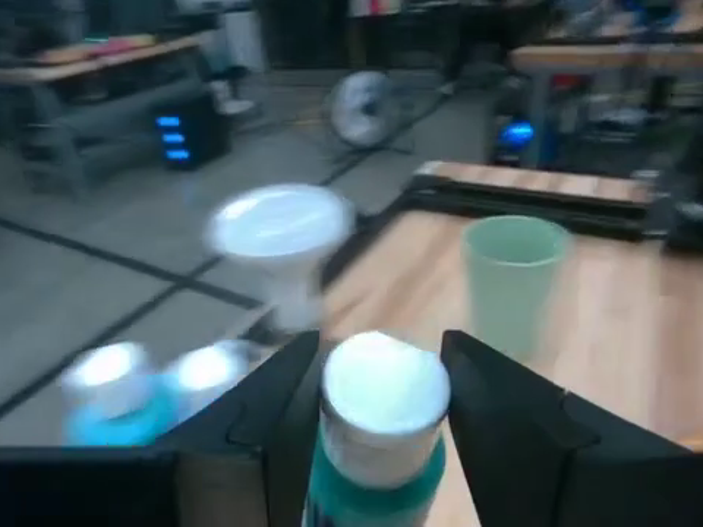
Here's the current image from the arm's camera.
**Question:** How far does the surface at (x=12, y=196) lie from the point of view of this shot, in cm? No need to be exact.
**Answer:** About 338cm.

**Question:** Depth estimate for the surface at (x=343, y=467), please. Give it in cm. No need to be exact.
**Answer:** About 10cm.

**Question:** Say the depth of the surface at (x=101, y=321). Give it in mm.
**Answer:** About 1990mm.

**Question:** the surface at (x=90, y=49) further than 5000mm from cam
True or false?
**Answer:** False.

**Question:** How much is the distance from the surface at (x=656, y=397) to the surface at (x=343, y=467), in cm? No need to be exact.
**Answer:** About 36cm.

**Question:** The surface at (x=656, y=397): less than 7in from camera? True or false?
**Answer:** False.

